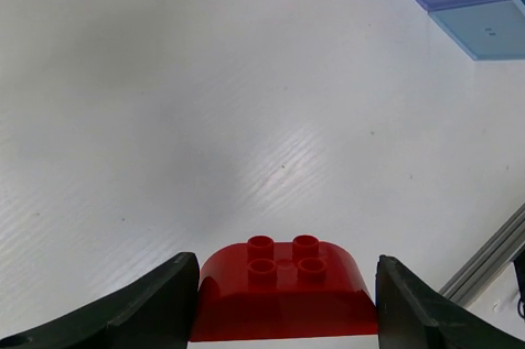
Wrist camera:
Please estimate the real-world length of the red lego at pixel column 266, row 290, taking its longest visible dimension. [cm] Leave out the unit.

5.3

